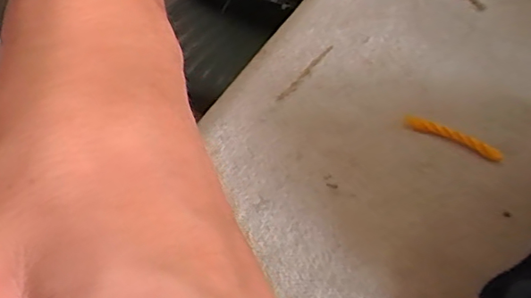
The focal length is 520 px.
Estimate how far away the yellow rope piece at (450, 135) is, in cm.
20.0
